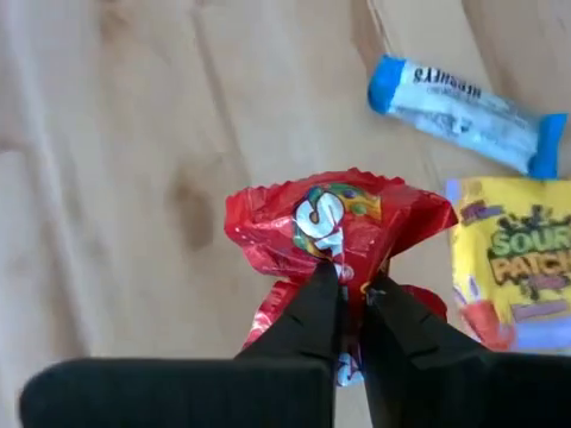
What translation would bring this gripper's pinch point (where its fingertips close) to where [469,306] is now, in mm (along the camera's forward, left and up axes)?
(61, -66, -22)

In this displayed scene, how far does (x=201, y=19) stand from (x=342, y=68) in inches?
2.93

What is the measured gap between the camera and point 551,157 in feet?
0.53

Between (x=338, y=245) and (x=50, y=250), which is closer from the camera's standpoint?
(x=338, y=245)

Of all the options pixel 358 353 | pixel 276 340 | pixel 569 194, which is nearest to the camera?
pixel 276 340

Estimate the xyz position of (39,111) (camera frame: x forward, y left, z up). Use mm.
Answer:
(197, 120, 51)

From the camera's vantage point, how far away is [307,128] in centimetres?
18.6

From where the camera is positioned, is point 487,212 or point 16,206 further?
point 16,206

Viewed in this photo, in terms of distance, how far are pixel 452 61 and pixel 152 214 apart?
16.3 centimetres

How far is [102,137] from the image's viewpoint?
7.59 inches

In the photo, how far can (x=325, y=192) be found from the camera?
9.8 cm

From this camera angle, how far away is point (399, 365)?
0.06 m

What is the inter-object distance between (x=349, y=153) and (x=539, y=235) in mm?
94

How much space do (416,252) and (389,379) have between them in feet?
0.39

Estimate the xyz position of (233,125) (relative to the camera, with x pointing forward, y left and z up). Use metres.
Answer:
(0.188, 0.025, 0.043)

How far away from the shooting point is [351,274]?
90mm

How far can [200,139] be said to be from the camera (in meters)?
0.19

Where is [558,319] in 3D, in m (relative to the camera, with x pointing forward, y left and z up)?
(0.164, -0.123, -0.047)

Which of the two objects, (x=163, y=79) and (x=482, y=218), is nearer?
(x=482, y=218)

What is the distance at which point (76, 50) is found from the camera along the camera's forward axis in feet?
0.65

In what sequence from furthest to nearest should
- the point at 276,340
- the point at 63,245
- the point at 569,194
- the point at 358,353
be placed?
1. the point at 63,245
2. the point at 569,194
3. the point at 358,353
4. the point at 276,340

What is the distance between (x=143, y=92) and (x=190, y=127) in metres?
0.03

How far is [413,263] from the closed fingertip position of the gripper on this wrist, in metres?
0.08

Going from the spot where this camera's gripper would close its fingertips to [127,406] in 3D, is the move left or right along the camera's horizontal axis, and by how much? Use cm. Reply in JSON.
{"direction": "left", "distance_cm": 3.2}

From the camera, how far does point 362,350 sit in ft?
0.27

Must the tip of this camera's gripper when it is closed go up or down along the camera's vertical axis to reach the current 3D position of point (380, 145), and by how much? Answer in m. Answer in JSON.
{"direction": "up", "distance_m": 0.053}

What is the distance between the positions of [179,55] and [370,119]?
3.92 inches
